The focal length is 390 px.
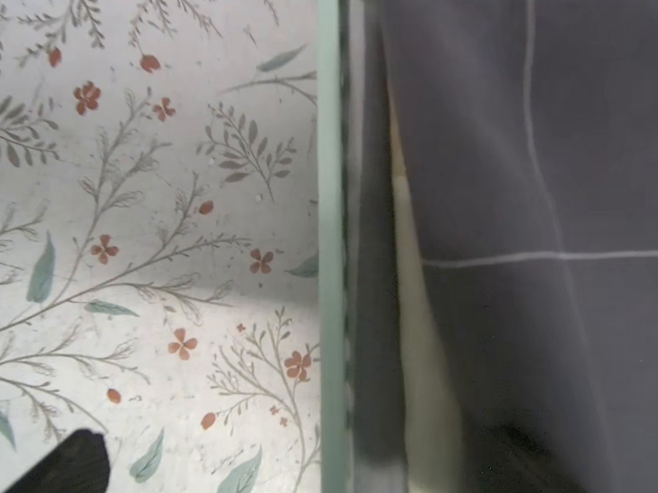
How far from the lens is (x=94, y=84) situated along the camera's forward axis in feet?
0.658

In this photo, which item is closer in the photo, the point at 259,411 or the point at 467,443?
the point at 467,443

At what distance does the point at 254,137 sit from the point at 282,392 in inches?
4.68

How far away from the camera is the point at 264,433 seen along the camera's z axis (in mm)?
189

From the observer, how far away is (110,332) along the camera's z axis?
0.192m

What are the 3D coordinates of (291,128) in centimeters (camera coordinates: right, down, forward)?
(-2.0, -5.7, 19.8)

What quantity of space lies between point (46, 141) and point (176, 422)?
0.157 meters

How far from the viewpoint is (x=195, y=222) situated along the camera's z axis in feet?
0.641

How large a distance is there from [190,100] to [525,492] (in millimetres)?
199

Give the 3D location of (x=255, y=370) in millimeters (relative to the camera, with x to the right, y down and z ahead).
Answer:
(-36, 55, 191)

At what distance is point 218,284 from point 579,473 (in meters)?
0.151

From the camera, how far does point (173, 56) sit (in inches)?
7.90

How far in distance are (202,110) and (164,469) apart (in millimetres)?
169

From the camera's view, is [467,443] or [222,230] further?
[222,230]

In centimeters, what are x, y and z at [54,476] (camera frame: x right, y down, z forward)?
(-5.3, 4.2, 7.3)

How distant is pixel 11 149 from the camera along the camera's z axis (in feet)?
0.652

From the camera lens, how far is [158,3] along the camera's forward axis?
0.665 feet

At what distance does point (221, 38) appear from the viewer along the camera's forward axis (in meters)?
0.201

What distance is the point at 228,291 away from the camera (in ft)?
0.634

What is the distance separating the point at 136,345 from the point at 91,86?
0.440 feet

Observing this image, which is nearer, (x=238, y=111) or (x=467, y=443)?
(x=467, y=443)
